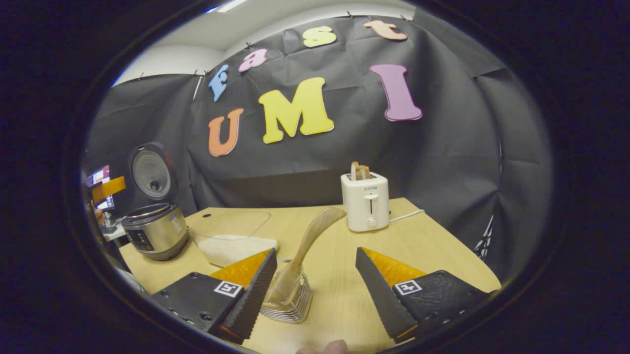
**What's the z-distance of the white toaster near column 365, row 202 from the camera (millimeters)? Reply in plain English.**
I'd estimate 429 mm.

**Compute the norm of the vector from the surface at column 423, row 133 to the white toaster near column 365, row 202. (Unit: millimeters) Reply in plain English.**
approx 408 mm

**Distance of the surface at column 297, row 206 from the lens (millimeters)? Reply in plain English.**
758 mm from the camera.

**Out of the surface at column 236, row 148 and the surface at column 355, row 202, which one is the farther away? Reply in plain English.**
the surface at column 236, row 148

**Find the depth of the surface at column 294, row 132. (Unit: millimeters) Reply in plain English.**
It's 661 mm away.

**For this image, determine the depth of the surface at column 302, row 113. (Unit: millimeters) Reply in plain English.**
624 mm.

